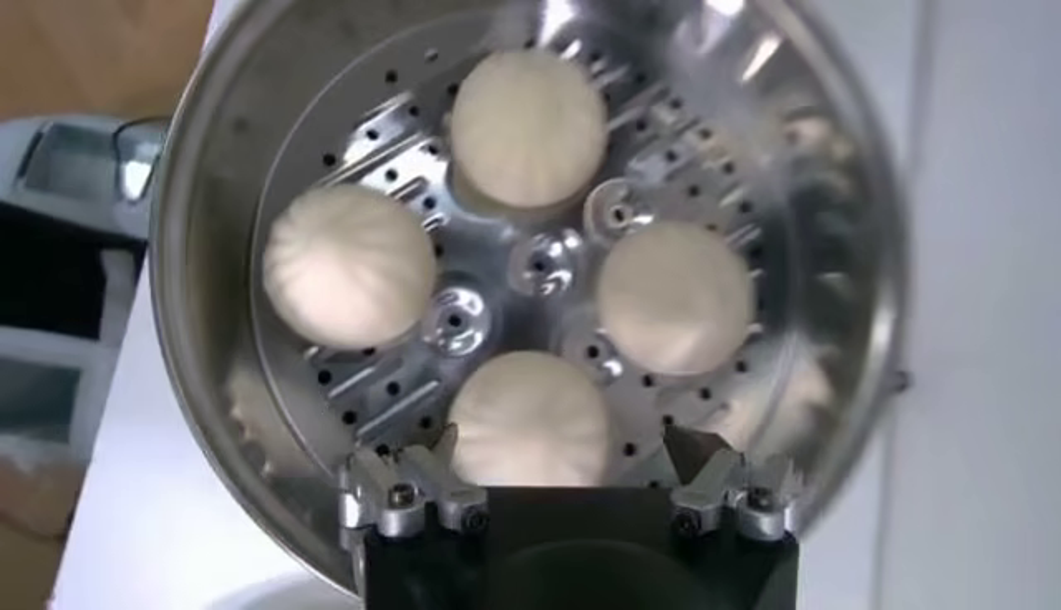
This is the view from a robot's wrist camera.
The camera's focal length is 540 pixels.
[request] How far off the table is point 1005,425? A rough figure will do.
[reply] Measured up from the table, point 1005,425 is at 0 cm.
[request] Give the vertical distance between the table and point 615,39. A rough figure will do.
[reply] Relative to the table, the height of point 615,39 is 14 cm.
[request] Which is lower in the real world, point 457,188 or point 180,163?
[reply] The one that's lower is point 457,188.
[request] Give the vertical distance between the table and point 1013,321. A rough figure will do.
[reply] Measured up from the table, point 1013,321 is at 0 cm.
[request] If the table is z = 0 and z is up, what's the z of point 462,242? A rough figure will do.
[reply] Relative to the table, the height of point 462,242 is 14 cm.
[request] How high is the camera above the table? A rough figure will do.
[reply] The lens's height over the table is 42 cm.
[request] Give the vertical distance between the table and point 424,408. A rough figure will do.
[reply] Point 424,408 is 14 cm above the table.
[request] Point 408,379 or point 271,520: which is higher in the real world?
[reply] Of point 408,379 and point 271,520, point 271,520 is higher.
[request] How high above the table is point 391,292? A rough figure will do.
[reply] Point 391,292 is 18 cm above the table.
